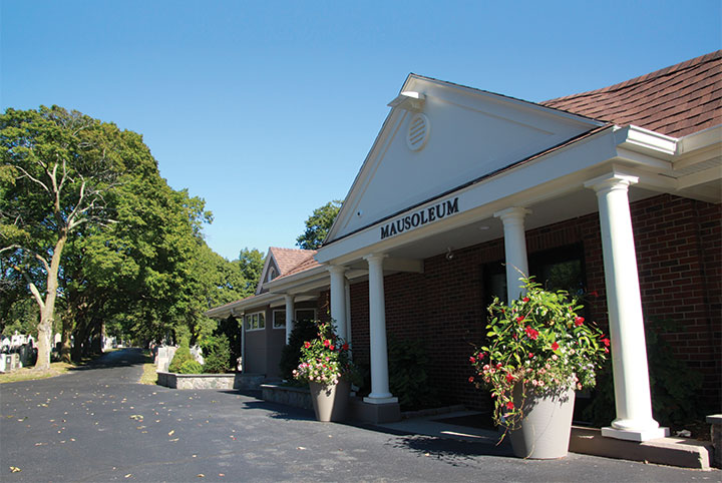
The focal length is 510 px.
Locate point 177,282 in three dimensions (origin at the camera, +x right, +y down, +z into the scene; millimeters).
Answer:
(-10595, 2351, 29734)

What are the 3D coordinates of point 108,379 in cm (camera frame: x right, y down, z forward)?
(-1104, 604, 2248)

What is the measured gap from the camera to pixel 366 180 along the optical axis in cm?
1017

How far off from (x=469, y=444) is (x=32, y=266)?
98.4ft

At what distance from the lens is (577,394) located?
768cm

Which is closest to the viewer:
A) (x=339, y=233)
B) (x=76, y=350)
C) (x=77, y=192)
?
(x=339, y=233)

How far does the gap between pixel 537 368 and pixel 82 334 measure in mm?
38284

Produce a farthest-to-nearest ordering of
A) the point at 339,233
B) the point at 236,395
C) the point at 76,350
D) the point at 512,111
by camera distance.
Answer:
the point at 76,350 → the point at 236,395 → the point at 339,233 → the point at 512,111

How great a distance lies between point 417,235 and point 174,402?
29.4ft

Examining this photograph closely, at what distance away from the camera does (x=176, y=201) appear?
32.0 metres

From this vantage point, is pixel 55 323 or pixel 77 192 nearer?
pixel 77 192

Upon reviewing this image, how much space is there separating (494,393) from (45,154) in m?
28.1

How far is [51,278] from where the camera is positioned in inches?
1049

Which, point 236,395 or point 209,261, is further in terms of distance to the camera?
point 209,261

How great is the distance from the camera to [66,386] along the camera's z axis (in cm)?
1922

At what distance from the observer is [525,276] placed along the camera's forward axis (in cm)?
630

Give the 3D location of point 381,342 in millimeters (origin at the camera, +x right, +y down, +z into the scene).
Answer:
(366, 1794, 9141)

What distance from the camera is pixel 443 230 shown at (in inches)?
309

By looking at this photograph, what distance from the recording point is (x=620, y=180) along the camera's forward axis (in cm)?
536

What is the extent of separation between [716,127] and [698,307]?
2.24 m

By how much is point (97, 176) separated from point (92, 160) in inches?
45.6

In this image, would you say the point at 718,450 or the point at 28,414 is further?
the point at 28,414

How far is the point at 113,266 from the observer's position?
26.0 meters
